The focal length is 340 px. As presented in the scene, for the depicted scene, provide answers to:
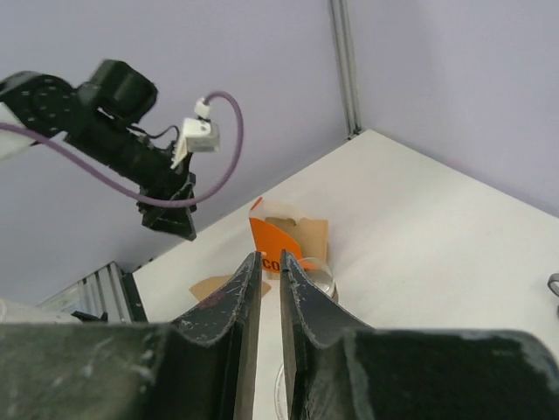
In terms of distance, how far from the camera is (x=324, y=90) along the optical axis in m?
0.88

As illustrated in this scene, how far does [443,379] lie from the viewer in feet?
0.10

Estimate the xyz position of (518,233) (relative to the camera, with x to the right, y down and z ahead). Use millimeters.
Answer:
(419, 36, 593)

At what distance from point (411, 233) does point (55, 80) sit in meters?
0.60

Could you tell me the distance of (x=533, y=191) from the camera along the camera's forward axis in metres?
0.62

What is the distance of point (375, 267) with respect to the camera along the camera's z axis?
621mm

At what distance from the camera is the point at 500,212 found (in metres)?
0.63

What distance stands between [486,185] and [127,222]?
776mm

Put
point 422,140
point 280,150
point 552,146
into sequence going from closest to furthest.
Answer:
point 552,146, point 422,140, point 280,150

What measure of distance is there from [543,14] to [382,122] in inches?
16.74

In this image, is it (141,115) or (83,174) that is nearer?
(141,115)

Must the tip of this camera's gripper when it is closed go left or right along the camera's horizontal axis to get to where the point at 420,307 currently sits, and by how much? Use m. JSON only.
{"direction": "right", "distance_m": 0.230}

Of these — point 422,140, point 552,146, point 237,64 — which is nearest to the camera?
point 552,146

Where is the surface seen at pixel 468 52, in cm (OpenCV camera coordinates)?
(32.6, -27.7, 58.3)

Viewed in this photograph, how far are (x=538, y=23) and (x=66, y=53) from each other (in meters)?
0.73

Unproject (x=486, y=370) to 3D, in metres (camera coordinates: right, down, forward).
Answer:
(0.019, 0.015, 0.031)

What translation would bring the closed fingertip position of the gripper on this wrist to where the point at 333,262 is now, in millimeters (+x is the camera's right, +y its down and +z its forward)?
(106, 73, 503)

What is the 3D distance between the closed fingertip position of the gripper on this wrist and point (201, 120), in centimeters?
34.9

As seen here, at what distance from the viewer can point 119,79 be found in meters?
0.41

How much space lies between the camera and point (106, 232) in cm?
76.8

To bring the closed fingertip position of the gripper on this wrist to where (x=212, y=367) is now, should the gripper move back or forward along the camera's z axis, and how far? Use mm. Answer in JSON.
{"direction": "back", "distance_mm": 103}

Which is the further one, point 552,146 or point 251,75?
point 251,75

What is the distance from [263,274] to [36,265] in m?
0.49

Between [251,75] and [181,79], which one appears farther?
[251,75]

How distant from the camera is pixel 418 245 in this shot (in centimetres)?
62.9

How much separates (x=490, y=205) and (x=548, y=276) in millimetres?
168

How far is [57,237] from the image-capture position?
717mm
